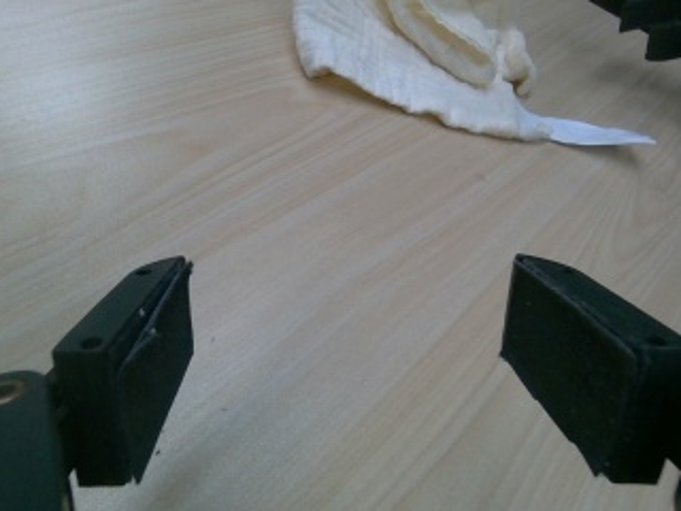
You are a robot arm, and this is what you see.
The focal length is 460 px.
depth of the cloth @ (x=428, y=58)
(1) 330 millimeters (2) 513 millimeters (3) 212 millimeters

1

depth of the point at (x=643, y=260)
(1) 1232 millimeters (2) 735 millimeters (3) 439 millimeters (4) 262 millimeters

4

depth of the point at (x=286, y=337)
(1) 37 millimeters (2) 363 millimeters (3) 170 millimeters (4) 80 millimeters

3

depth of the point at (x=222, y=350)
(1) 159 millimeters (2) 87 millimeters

1

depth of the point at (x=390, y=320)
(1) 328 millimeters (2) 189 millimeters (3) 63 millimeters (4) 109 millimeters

2

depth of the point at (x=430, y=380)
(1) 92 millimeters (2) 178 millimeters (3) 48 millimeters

2

